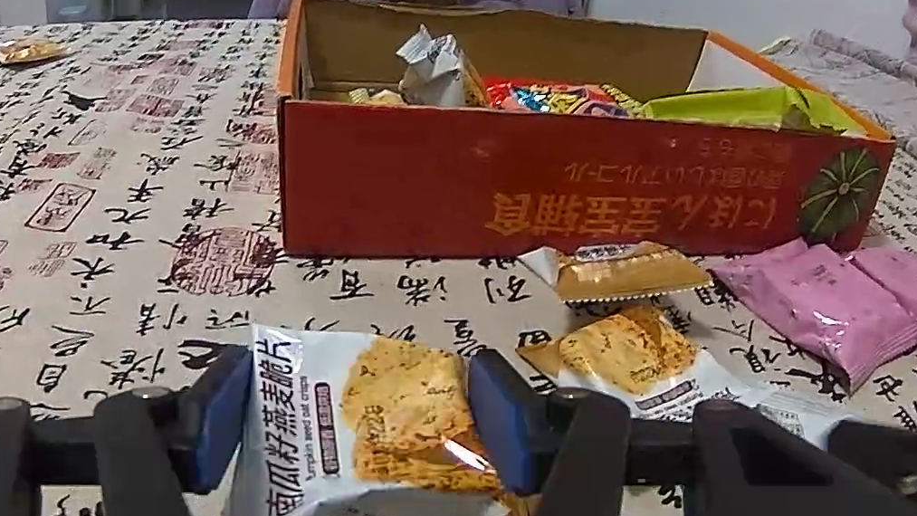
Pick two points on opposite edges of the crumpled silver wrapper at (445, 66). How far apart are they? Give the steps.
Real span ≈ 3.0 cm
Opposite edges: (406, 66), (470, 66)
Span in pixels = 470 − 406 = 64 px
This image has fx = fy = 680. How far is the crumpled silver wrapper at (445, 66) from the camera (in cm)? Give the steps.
Depth = focal length × real span / span in pixels = 680 × 3.0 / 64 = 31.9 cm
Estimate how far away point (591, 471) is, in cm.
8.1
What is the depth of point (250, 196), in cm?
34.2
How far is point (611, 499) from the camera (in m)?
0.07
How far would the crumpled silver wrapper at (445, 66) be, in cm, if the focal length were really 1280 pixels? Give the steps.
Depth = focal length × real span / span in pixels = 1280 × 3.0 / 64 = 60.0 cm
